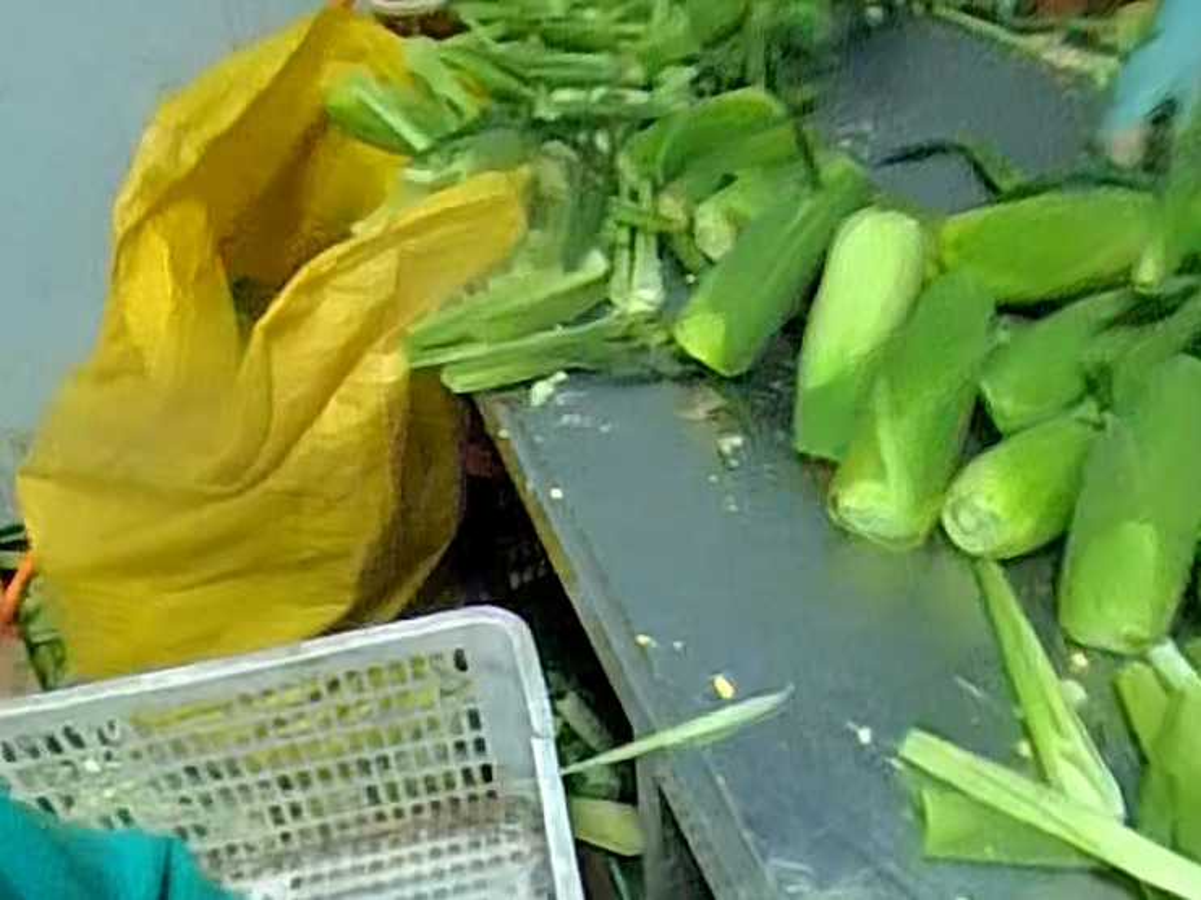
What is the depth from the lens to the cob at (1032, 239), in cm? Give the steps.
Edges: (938, 261), (1153, 218)
Real size parallel to the image plane: about 16.1 cm
Apparent size = sqrt((1153 - 938)^2 + (261 - 218)^2) = 219 px
Focal length: about 1150 px
Depth = focal length * real size / apparent size = 1150 * 16.1 / 219 = 84.5 cm
